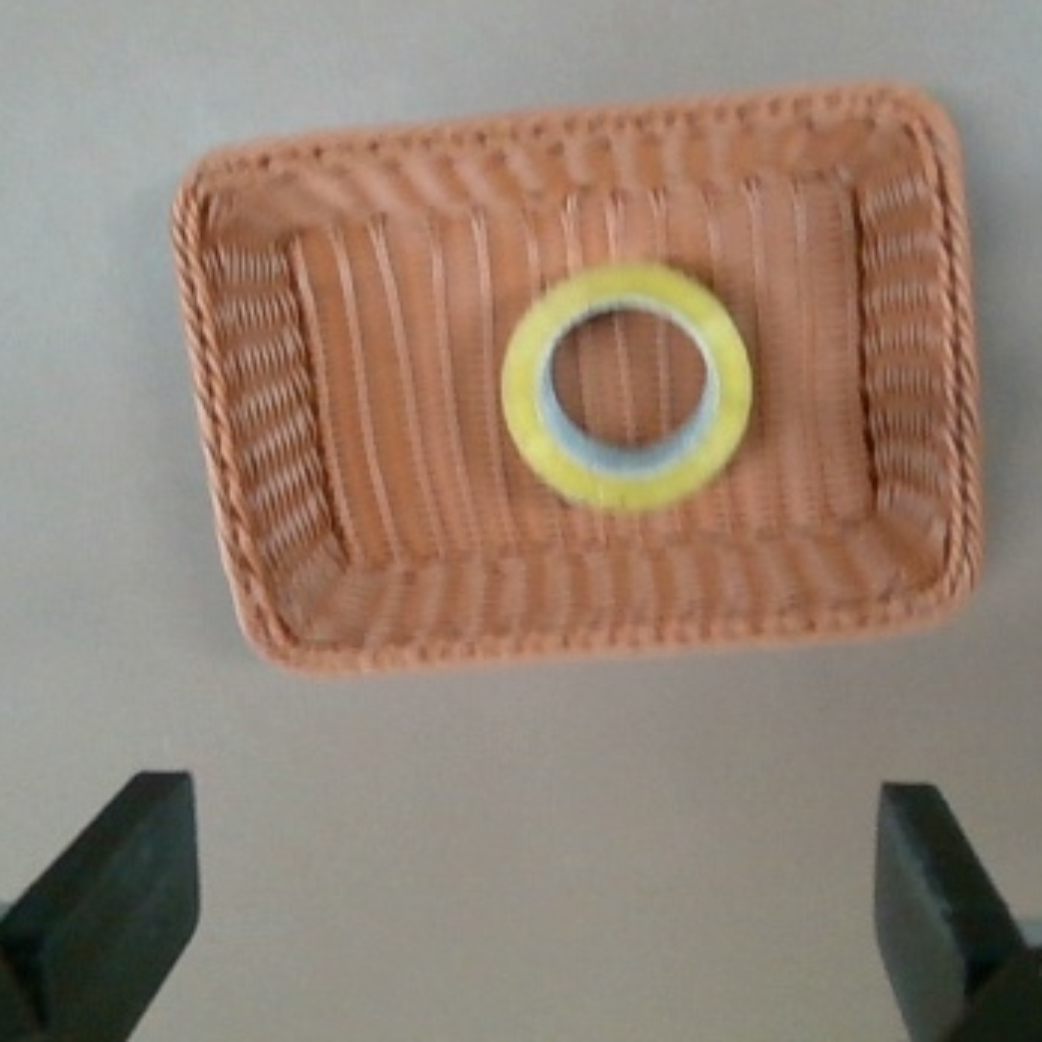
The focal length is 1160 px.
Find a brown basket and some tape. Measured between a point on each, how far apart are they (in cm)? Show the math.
Brown basket: pixel (359, 270), depth ≈ 56.9 cm
Tape: pixel (592, 473), depth ≈ 53.7 cm
Offset in the image plane ≈ 15.1 cm
Depth offset = 56.9 − 53.7 = 3.2 cm
Distance = √(offset in the image plane² + depth offset²) = √(15.1² + 3.2²) = 15.4 cm
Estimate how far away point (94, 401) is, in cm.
58.6
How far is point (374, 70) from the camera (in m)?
0.557
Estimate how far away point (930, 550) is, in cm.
54.0
